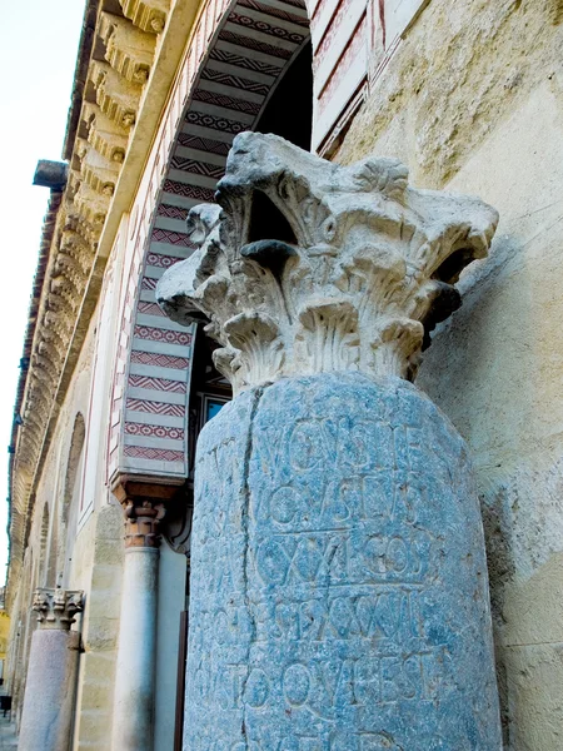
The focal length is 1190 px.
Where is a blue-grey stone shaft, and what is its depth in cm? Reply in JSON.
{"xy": [338, 576], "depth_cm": 212.3}
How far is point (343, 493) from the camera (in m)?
2.171
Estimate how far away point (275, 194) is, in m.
2.395
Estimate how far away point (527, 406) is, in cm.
232.4
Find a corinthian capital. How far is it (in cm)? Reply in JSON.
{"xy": [322, 263], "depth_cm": 244.0}
